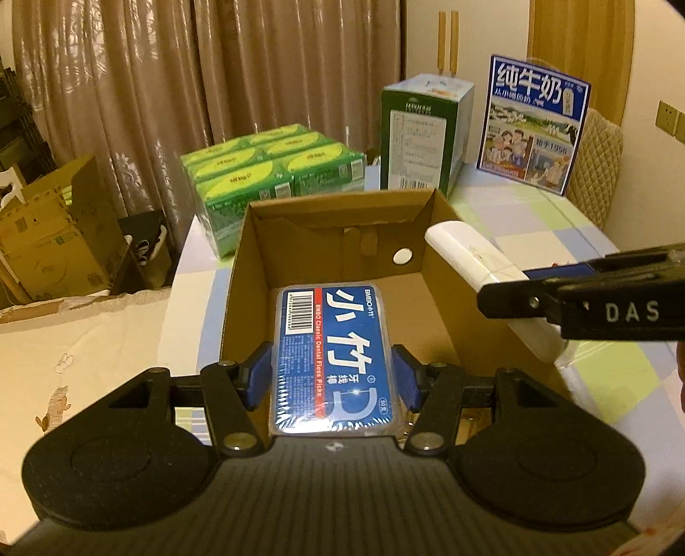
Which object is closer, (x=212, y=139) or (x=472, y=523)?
(x=472, y=523)

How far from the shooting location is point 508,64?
0.477 meters

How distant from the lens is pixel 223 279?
1.406 ft

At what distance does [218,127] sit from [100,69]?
682 millimetres

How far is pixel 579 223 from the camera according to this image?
0.512 m

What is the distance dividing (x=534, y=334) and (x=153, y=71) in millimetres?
1536

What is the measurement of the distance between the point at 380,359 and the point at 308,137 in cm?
52.5

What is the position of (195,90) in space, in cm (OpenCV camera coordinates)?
(-59.5, -77.6, 111.2)

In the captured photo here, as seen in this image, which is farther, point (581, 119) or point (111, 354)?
point (111, 354)

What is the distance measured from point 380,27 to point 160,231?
139.7 centimetres

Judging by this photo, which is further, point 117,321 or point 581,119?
point 117,321

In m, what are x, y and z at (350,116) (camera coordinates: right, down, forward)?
(0.072, -0.706, 1.326)

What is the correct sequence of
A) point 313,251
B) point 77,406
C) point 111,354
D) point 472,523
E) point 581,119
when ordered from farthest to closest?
point 111,354 > point 77,406 > point 581,119 > point 313,251 > point 472,523

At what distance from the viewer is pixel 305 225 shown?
1.146ft

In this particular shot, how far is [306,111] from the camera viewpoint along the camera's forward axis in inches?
50.75

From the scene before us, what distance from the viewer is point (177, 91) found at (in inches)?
44.42

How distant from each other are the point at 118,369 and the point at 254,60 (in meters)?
1.244

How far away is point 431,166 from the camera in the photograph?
0.492 metres

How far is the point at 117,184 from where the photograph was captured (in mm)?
1311

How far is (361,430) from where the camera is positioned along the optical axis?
10.9 centimetres

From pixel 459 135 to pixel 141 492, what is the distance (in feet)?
1.880

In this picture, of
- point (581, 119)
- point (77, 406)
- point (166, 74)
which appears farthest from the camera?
point (166, 74)

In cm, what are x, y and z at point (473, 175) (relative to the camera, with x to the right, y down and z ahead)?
(31.1, -21.6, 64.5)
